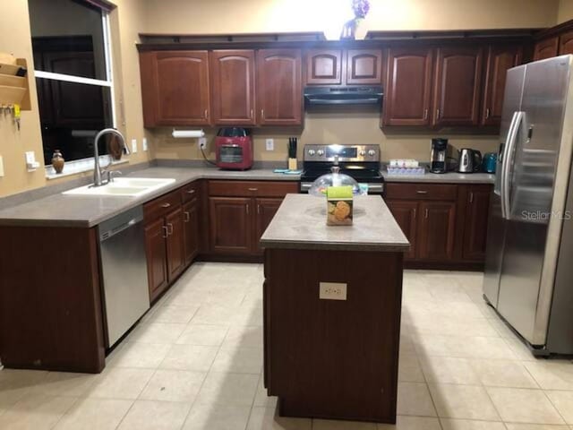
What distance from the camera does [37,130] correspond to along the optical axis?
294 centimetres

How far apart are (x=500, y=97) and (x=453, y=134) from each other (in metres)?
0.56

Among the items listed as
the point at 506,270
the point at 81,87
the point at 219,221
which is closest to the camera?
the point at 506,270

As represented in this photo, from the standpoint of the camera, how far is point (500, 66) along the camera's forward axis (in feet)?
13.5

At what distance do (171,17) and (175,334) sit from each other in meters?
3.22

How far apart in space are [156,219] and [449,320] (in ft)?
7.34

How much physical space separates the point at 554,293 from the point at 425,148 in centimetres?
228

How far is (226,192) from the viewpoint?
430 centimetres

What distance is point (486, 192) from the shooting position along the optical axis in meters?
4.04

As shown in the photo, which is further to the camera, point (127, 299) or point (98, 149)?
point (98, 149)

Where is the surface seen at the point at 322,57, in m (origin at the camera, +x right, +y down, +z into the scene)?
(0.34, -1.48, 4.27)

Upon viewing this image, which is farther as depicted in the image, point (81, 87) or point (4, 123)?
point (81, 87)

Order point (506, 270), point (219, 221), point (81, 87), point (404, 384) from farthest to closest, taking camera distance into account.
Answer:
point (219, 221)
point (81, 87)
point (506, 270)
point (404, 384)

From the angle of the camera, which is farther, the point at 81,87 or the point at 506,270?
the point at 81,87

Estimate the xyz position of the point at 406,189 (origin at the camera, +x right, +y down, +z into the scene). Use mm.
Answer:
(1090, -231, 4094)

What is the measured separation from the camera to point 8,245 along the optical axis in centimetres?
245

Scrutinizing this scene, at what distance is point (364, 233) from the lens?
6.83ft

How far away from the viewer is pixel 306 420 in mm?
2154

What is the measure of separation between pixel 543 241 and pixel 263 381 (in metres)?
1.78

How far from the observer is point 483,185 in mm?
4023

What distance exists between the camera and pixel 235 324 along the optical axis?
315 cm

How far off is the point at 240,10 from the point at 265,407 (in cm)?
377

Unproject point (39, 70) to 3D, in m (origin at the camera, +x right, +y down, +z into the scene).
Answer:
(-1.69, -0.99, 3.11)
